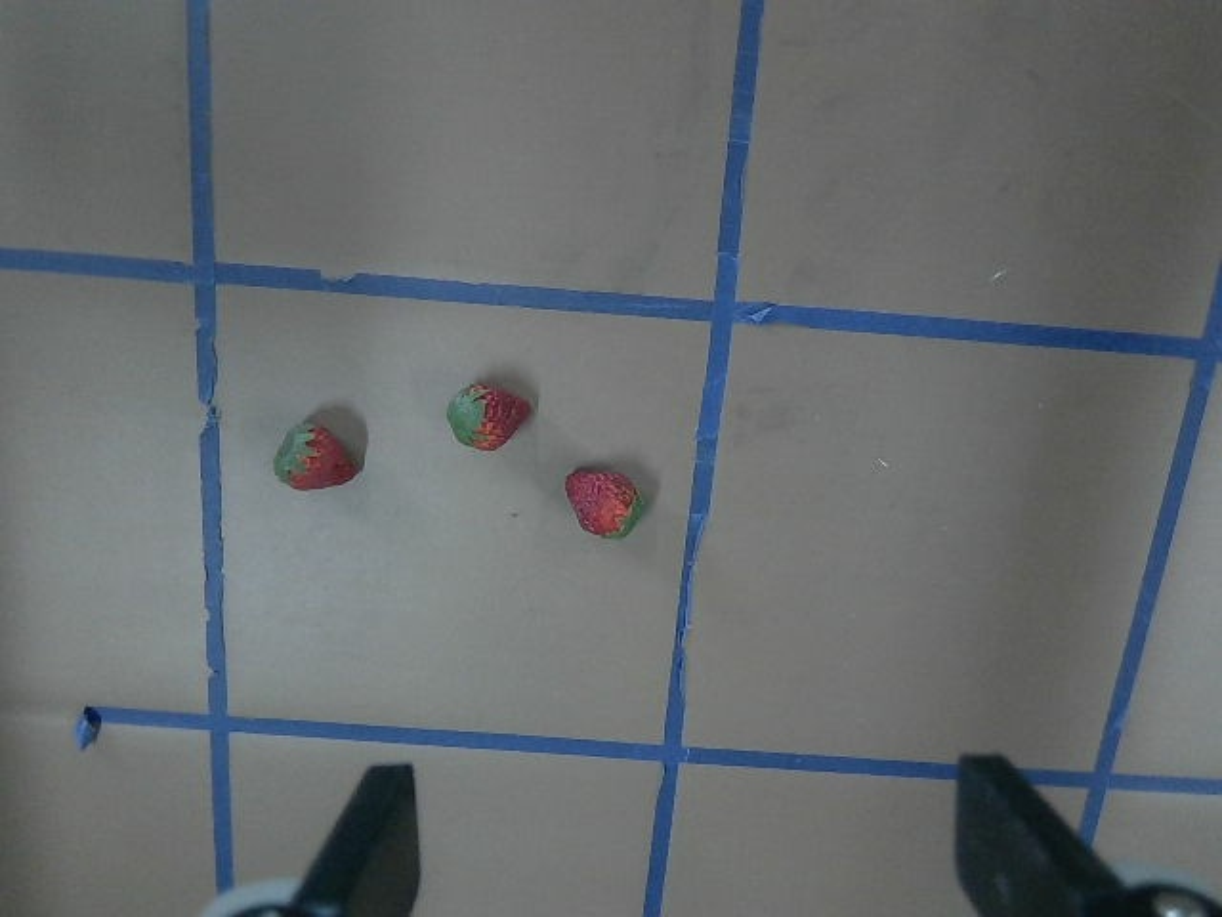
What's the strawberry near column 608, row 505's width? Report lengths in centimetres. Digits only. 3.3
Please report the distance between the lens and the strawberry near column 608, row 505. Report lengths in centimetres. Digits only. 41.4
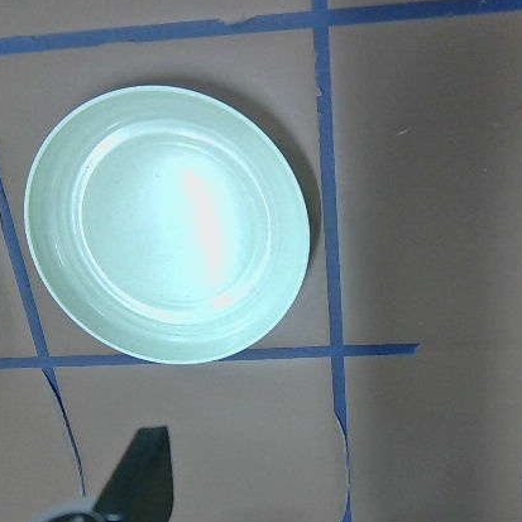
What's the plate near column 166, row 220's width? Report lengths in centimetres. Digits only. 19.6
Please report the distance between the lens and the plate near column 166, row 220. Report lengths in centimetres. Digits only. 41.8
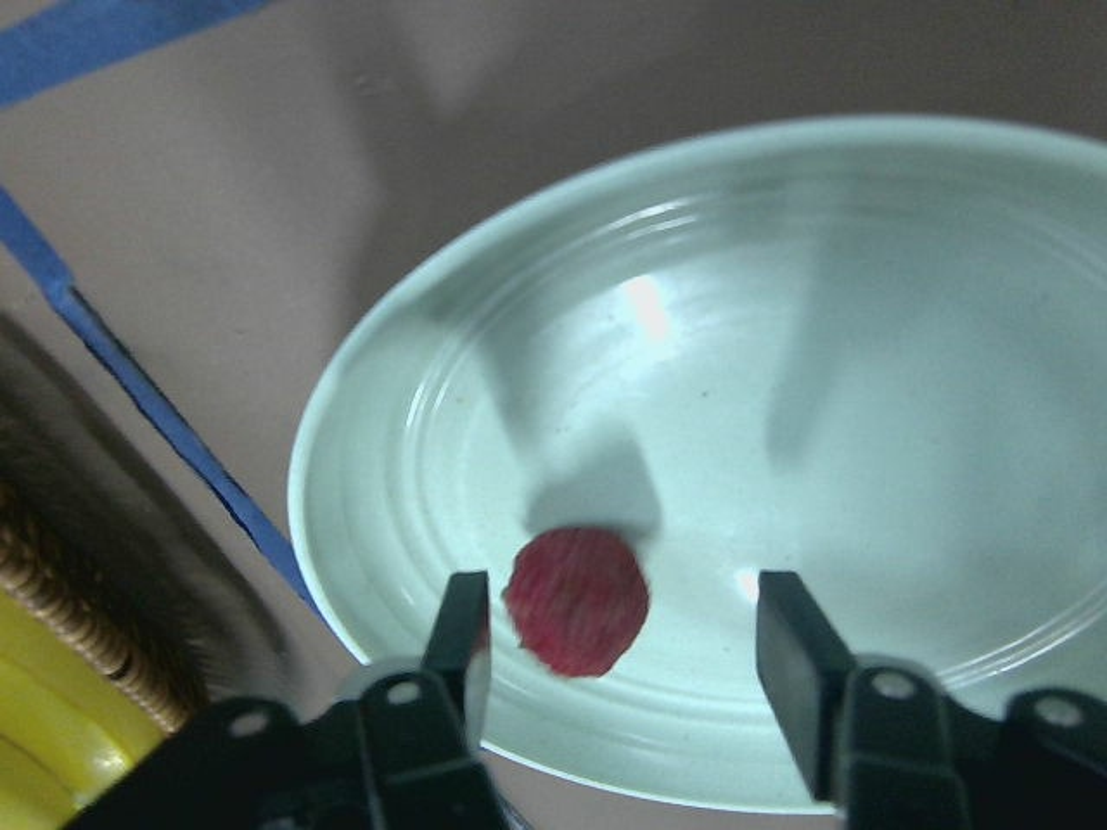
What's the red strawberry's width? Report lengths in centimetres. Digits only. 3.2
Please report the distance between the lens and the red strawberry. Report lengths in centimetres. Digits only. 17.3
